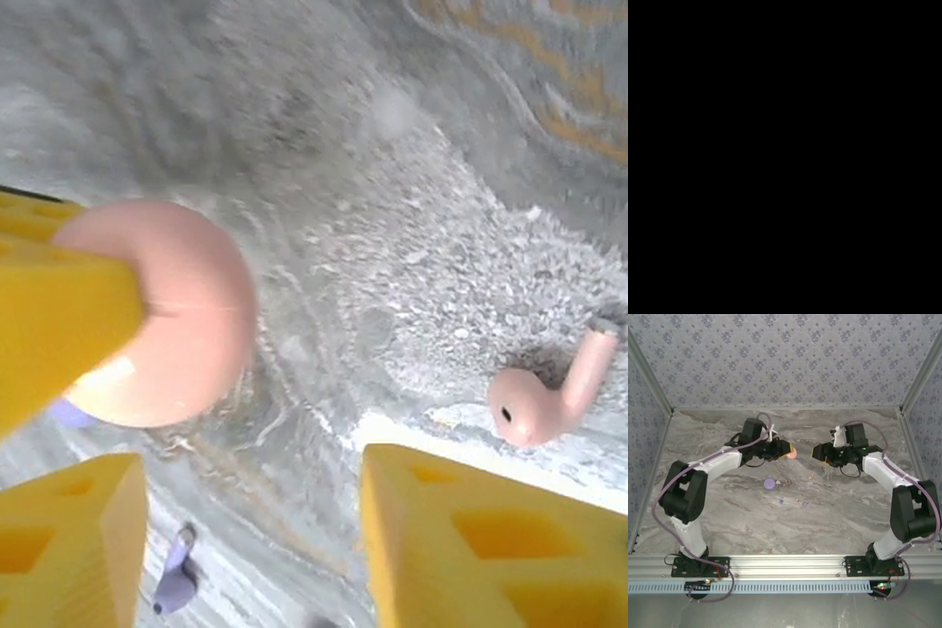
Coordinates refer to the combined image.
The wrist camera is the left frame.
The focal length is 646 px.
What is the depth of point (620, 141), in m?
0.120
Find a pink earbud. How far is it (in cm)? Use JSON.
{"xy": [554, 400], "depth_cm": 13.3}
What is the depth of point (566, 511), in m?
0.069
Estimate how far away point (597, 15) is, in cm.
11.9
